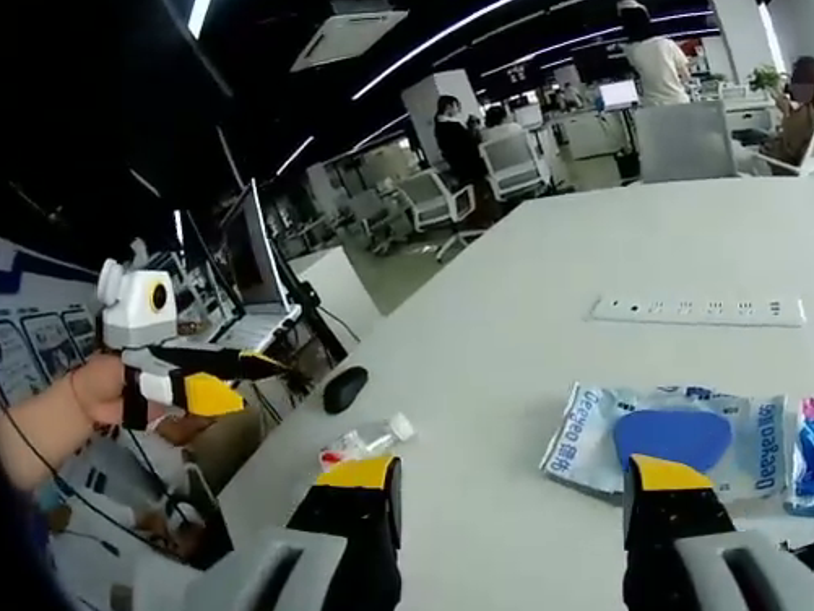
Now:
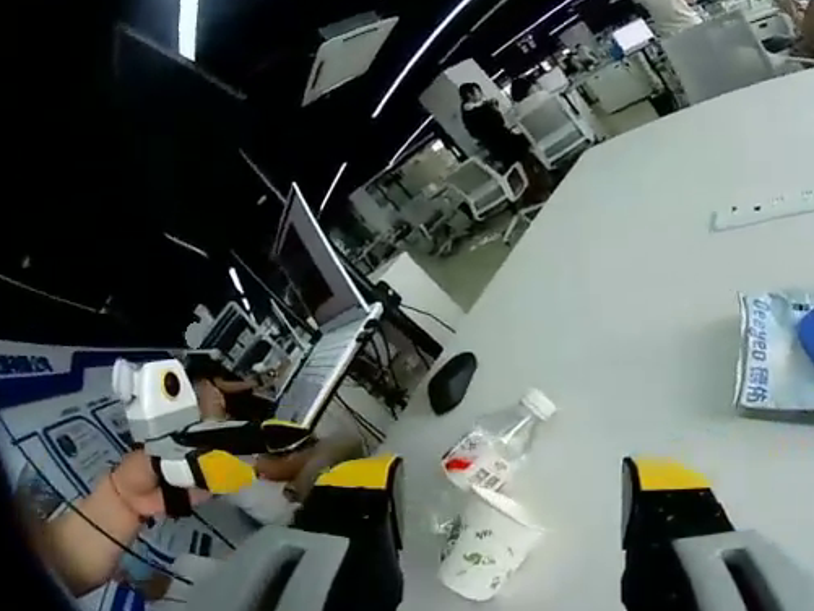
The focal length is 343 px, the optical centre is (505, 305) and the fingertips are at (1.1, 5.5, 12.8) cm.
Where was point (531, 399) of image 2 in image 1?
[396, 421]
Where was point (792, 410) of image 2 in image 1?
[583, 485]
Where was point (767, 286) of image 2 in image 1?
[604, 382]
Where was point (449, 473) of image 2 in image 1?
[323, 464]
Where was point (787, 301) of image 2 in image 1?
[615, 399]
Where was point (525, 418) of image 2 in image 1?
[387, 435]
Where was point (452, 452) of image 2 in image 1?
[329, 448]
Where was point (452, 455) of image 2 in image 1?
[328, 450]
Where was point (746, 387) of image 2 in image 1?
[553, 457]
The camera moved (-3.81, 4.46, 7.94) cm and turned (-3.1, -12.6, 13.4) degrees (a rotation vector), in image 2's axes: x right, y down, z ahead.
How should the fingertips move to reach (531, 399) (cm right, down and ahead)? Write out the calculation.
In image 1: (396, 421)
Lens distortion: too large to triangulate
Estimated depth ≈ 30.4 cm
Right of the camera ≈ 2.4 cm
Down from the camera ≈ 8.6 cm
Offset = (right, down, depth) - fingertips = (2.4, 8.6, 30.4) - (1.1, 5.5, 12.8) = (1.3, 3.1, 17.6) cm
Would closing now pinch that exact spot? no
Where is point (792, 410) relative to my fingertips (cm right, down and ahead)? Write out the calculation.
In image 1: (583, 485)
Lens distortion: too large to triangulate
Estimated depth ≈ 15.8 cm
Right of the camera ≈ 18.8 cm
Down from the camera ≈ 6.9 cm
Offset = (right, down, depth) - fingertips = (18.8, 6.9, 15.8) - (1.1, 5.5, 12.8) = (17.7, 1.4, 3.0) cm
Would closing now pinch that exact spot? no
